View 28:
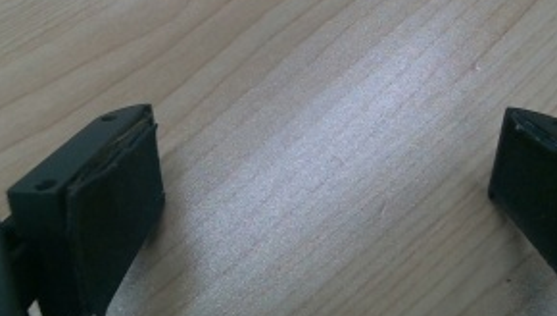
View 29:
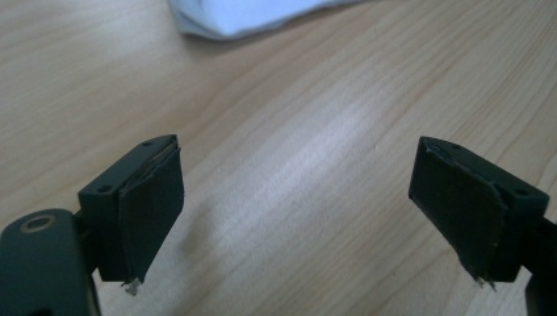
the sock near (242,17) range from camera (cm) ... 16.4
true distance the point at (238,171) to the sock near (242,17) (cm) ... 9.4
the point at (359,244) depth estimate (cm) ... 11.9
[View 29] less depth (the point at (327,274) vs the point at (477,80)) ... point at (327,274)
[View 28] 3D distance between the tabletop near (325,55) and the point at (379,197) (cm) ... 4.4
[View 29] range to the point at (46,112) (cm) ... 13.8
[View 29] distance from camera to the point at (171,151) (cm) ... 9.2
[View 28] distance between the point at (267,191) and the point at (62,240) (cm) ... 4.9
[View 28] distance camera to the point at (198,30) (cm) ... 12.2
